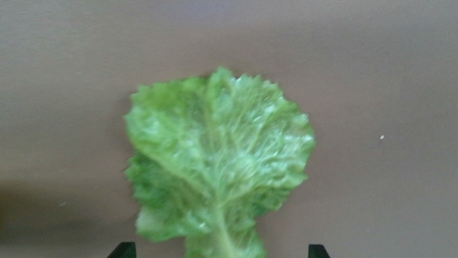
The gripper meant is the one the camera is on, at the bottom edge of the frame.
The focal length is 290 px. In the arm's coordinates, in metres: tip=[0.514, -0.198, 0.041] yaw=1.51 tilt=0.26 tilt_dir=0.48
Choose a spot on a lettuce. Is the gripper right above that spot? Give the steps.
Lettuce: pixel (222, 146)
Spot straight below the gripper: (222, 231)
Error right in the picture ≈ 0.003 m
Error up in the picture ≈ 0.053 m
Picture right, in the arm's axes = (cos(yaw), sin(yaw)) = (cos(1.51), sin(1.51)) = (0.061, 0.998)
Picture up, in the arm's axes = (-sin(yaw), cos(yaw)) = (-0.998, 0.061)
Move = error right × picture right + error up × picture up = 0.003 × (0.061, 0.998) + 0.053 × (-0.998, 0.061) = (-0.053, 0.006) m
Target = tip + move = (0.514, -0.198) + (-0.053, 0.006) = (0.461, -0.192) m
Distance to move = √((-0.053)² + 0.006²) = 0.053 m
Lined up (within 0.02 m)? 0.053 ≥ 0.02, so no
